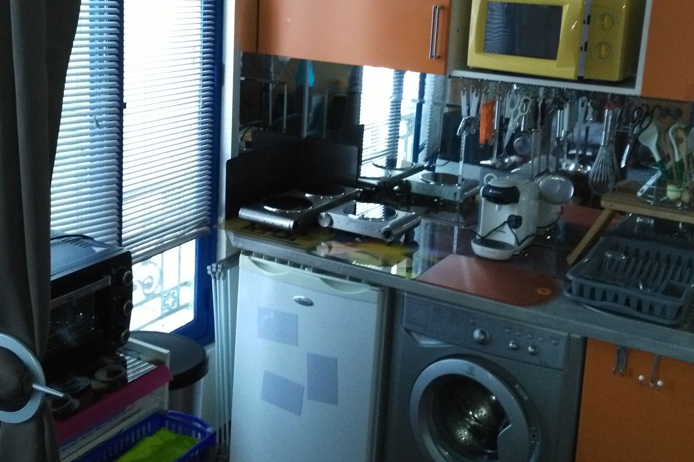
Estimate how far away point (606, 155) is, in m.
2.872
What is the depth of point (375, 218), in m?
3.063
